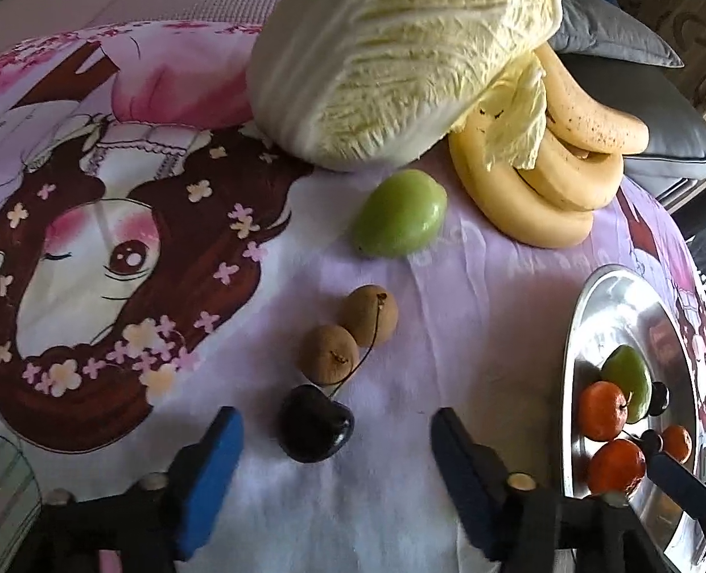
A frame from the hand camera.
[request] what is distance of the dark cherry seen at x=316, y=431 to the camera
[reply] Approx. 11.9 cm
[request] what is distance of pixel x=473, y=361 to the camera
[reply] Approx. 16.7 cm
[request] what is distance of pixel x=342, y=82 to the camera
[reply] Approx. 12.4 cm
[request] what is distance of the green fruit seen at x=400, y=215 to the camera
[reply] Approx. 15.9 cm
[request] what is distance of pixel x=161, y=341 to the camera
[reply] Approx. 12.9 cm
